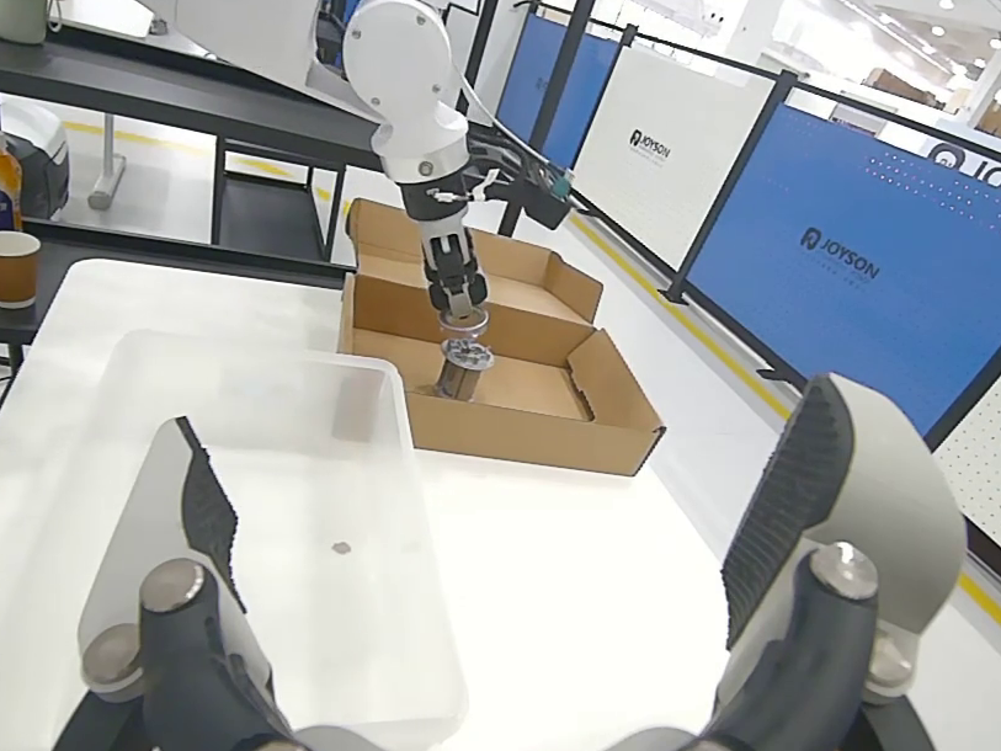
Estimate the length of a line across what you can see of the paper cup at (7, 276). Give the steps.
Real size ≈ 11.4 cm
Endpoints: (7, 230), (7, 308)
Apparent size = 308 − 230 = 78 px
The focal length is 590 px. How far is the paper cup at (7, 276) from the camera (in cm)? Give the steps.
Distance = focal length × real size / apparent size = 590 × 11.4 / 78 = 86.2 cm
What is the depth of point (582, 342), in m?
0.772
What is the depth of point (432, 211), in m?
0.517
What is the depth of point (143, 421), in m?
0.442
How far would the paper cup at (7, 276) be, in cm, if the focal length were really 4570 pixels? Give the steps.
Distance = focal length × real size / apparent size = 4570 × 11.4 / 78 = 667.9 cm
